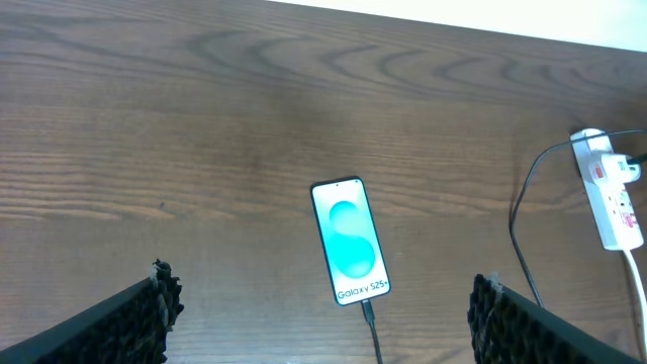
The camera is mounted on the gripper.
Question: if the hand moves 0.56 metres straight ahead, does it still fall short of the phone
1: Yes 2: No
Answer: 2

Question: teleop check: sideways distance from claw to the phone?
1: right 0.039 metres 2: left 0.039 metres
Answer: 1

